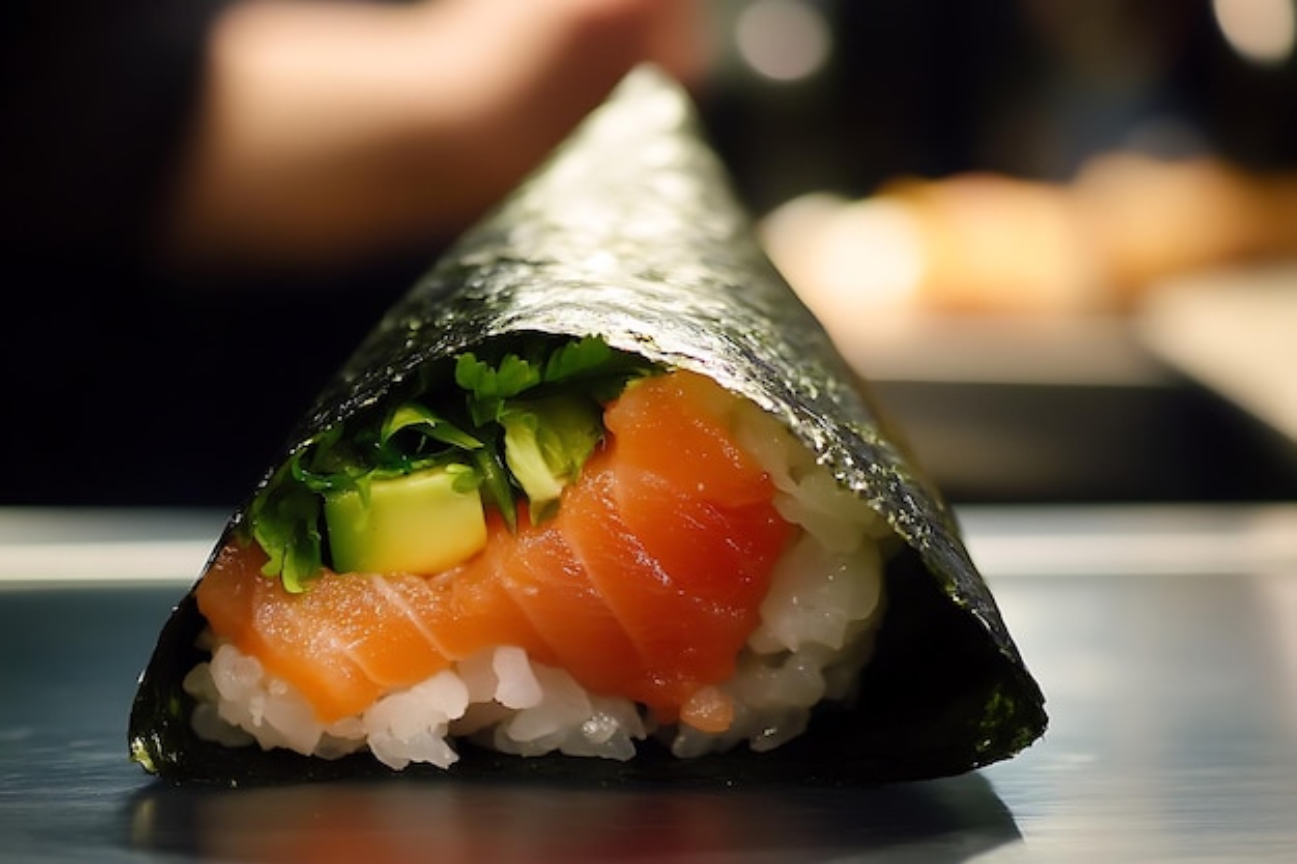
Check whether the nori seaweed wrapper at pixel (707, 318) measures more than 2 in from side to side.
yes
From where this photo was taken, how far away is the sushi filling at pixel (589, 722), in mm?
Approximately 197 mm.
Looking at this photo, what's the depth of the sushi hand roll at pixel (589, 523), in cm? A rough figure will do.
Looks like 19 cm.
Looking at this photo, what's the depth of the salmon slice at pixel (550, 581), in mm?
Looks like 194 mm.
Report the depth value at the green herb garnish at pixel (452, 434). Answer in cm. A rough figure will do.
About 19 cm from the camera.
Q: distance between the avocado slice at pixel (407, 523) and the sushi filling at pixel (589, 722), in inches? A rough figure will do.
Roughly 1 in.
